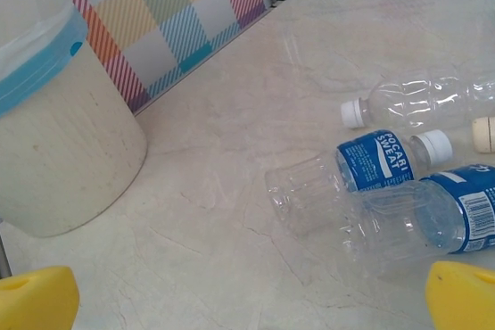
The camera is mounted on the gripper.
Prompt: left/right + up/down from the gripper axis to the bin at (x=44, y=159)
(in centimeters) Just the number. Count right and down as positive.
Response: -22.1, 10.4

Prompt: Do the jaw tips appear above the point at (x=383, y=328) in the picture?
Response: yes

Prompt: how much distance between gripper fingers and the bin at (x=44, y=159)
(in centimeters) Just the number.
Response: 36.2

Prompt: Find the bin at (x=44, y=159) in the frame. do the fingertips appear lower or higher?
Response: lower

